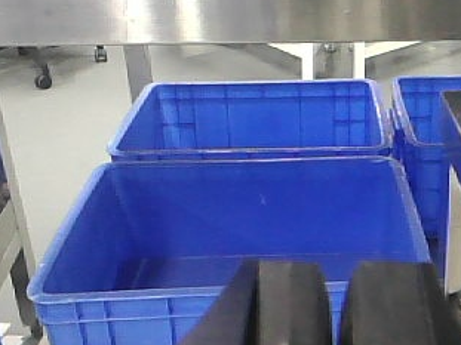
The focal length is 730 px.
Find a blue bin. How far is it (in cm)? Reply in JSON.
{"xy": [267, 119], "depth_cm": 129.1}
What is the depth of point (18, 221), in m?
1.361
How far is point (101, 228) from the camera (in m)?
0.946
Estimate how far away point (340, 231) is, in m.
1.065
